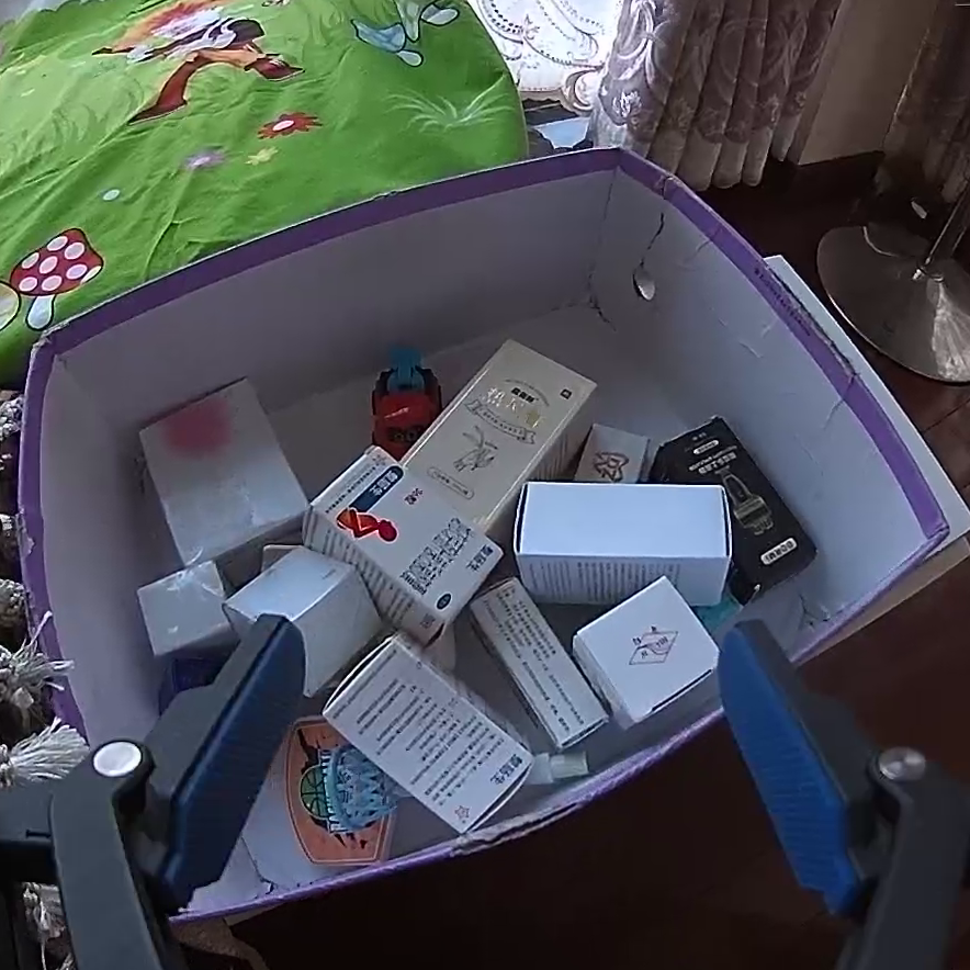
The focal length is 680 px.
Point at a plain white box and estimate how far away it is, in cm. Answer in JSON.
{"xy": [585, 540], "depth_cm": 25.8}
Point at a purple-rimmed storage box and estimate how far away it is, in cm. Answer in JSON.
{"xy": [590, 258], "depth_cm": 37.6}
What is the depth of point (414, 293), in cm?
34.0
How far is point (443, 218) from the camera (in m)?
0.307
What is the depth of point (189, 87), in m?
0.373
